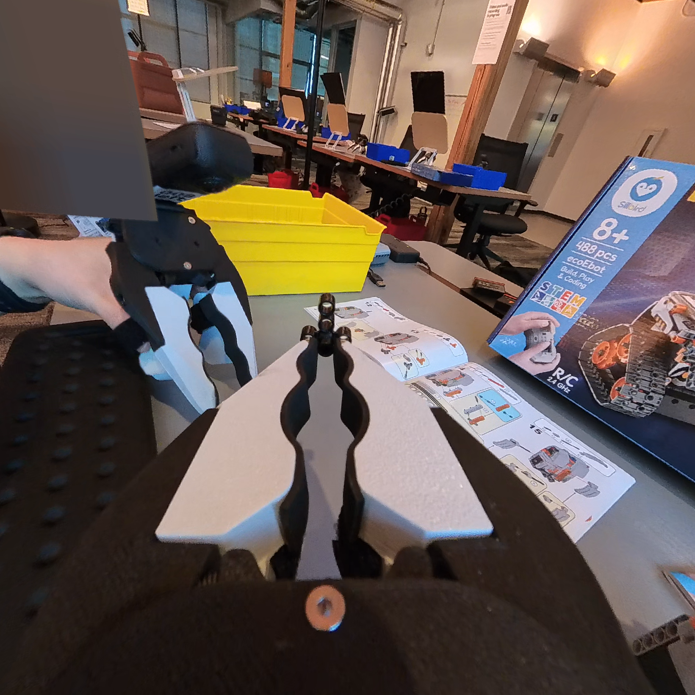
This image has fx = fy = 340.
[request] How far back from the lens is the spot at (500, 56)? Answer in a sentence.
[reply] I'd estimate 117.7 inches.
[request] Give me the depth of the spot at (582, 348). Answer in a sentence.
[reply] That's 13.8 inches.
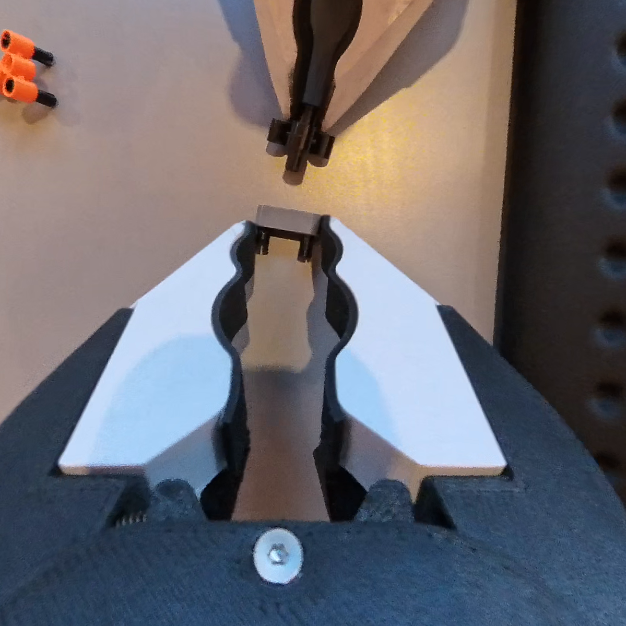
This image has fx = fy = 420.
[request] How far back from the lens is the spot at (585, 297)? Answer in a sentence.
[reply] I'd estimate 5.4 inches.
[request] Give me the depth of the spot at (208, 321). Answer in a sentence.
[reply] That's 3.6 inches.
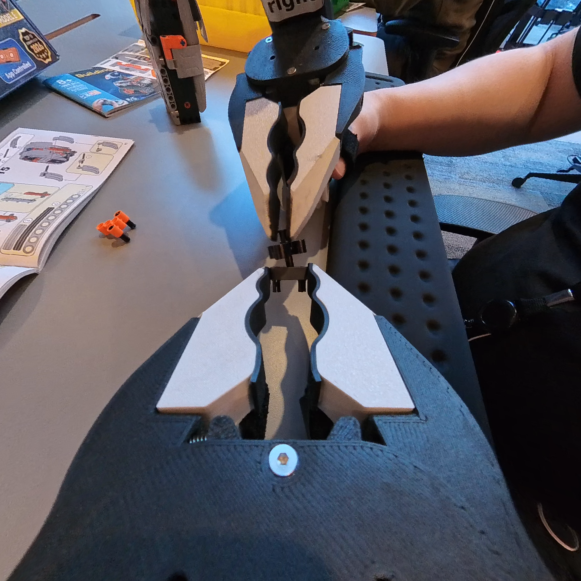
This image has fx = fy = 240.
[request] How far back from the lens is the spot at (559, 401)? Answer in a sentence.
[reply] I'd estimate 6.9 inches.
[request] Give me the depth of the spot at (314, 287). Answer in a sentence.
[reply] That's 4.7 inches.
